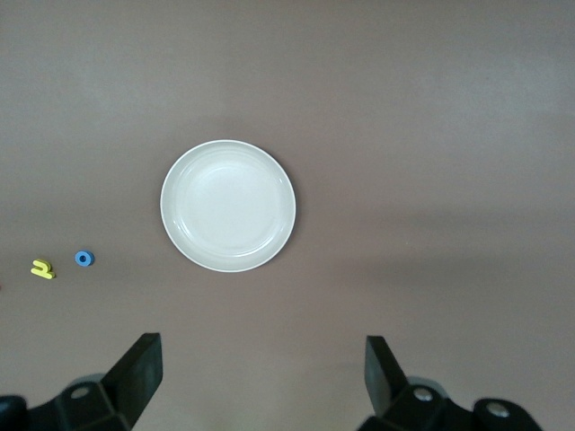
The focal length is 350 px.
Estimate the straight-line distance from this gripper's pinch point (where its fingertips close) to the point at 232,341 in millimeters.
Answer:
460

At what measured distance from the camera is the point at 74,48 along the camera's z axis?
490 millimetres

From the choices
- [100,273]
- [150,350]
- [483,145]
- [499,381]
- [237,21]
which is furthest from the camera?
[499,381]

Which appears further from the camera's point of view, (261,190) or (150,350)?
(261,190)

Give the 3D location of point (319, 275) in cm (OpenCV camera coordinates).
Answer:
(4.8, 9.4, 56.2)

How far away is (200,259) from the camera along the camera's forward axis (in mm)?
539

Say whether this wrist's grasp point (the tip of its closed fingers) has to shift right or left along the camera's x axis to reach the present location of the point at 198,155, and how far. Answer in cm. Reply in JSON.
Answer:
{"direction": "left", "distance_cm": 12.3}

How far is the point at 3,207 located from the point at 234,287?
38.4cm

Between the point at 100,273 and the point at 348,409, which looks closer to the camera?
the point at 100,273

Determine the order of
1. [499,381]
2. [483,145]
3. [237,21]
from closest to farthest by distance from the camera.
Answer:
[237,21], [483,145], [499,381]

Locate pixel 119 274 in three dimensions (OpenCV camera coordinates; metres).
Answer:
(-0.277, 0.094, 0.564)

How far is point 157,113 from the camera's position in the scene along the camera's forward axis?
50.8cm

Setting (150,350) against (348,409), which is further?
(348,409)

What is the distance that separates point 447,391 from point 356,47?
23.27 inches

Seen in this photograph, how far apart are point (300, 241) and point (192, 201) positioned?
0.581ft

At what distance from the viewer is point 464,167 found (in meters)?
0.523

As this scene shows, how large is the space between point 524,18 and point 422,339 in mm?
506

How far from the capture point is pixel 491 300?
570 millimetres

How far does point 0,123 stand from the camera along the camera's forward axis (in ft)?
1.681

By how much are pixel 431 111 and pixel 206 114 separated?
1.082 feet

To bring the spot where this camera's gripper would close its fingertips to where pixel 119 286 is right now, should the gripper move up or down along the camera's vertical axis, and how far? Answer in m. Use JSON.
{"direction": "down", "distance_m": 0.056}

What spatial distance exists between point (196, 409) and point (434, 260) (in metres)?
0.490

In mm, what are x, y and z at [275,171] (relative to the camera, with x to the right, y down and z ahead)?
(-21, -65, 507)

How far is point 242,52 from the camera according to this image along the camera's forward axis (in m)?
0.490

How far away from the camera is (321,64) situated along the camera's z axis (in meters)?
0.492

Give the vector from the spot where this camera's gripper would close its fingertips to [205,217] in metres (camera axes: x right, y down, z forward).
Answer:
(-0.120, -0.058, 0.373)

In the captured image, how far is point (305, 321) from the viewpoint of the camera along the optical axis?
58.0 cm
